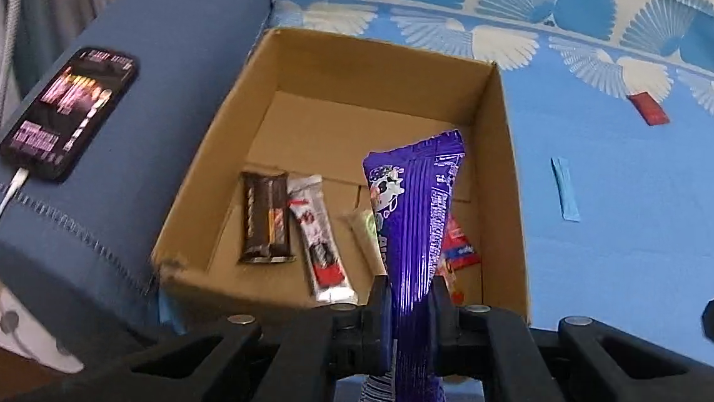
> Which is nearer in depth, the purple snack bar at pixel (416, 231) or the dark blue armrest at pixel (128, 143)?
the purple snack bar
